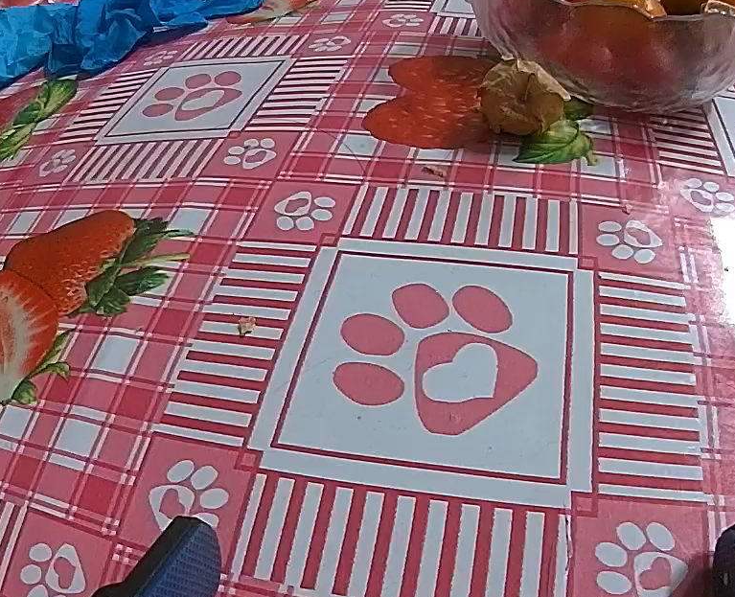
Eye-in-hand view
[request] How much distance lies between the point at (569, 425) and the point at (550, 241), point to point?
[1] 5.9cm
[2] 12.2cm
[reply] 1
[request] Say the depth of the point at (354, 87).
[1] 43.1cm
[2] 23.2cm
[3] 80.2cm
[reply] 2
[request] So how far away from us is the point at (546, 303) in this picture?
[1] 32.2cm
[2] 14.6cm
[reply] 2
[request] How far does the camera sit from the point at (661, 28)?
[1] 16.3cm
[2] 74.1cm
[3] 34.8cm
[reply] 1
